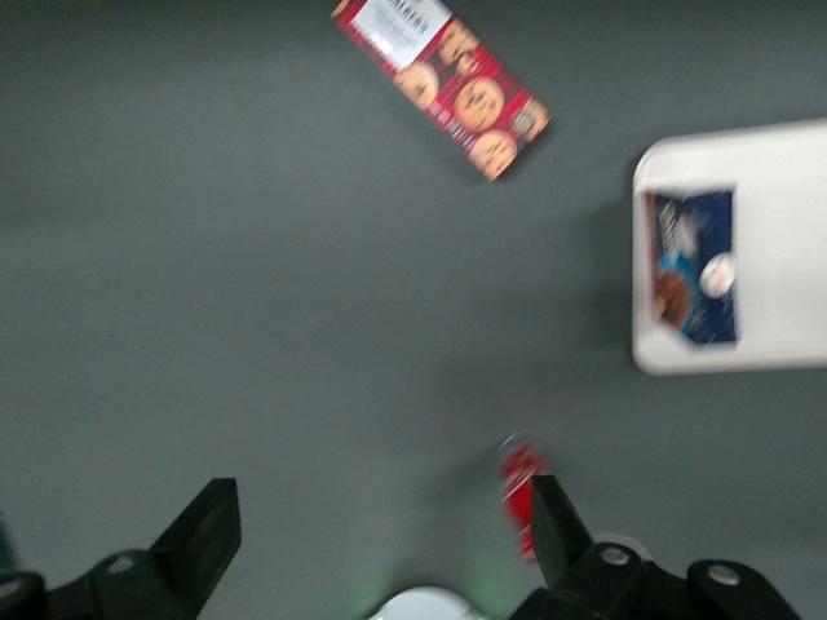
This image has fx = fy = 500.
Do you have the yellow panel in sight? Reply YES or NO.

NO

